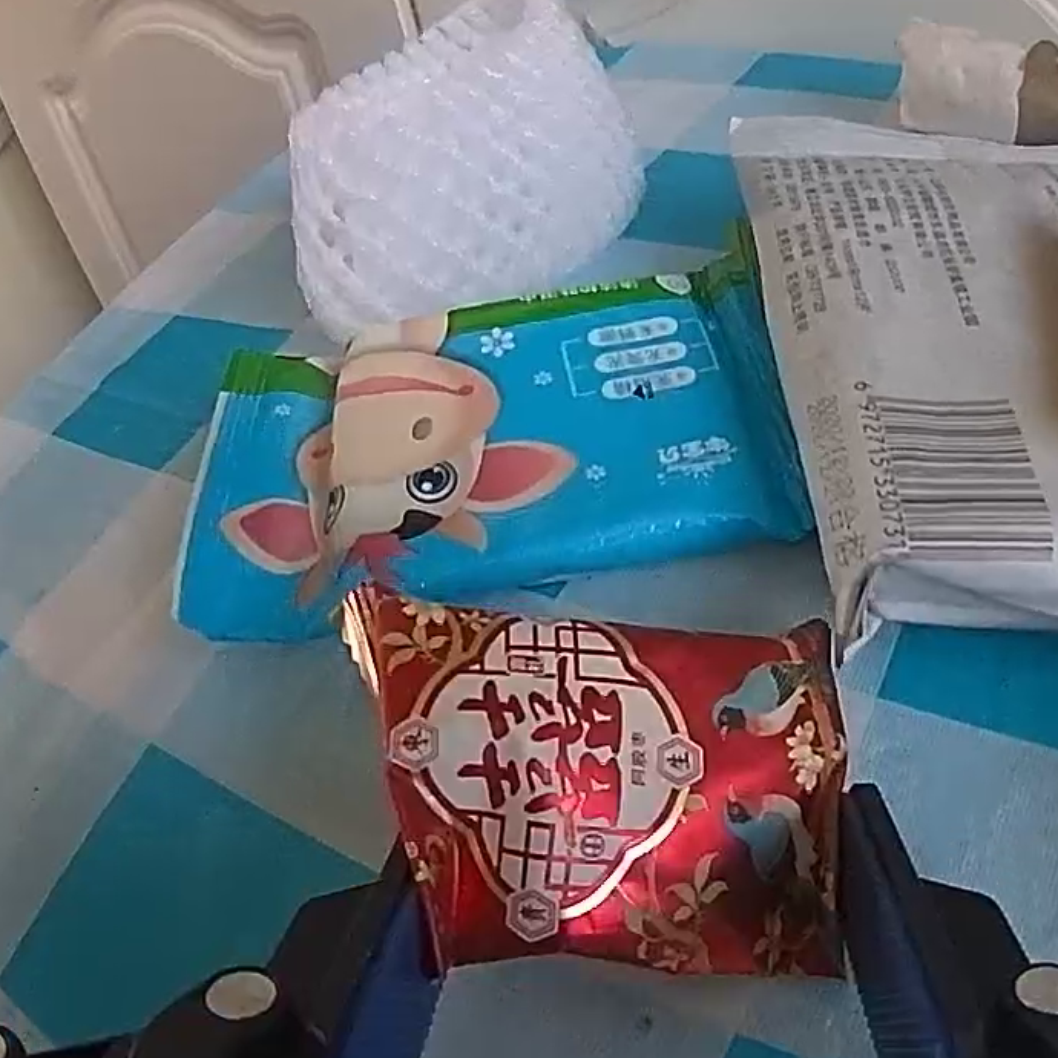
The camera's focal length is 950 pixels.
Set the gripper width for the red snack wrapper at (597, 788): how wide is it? 56 millimetres.
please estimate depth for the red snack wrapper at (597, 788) 107 millimetres.
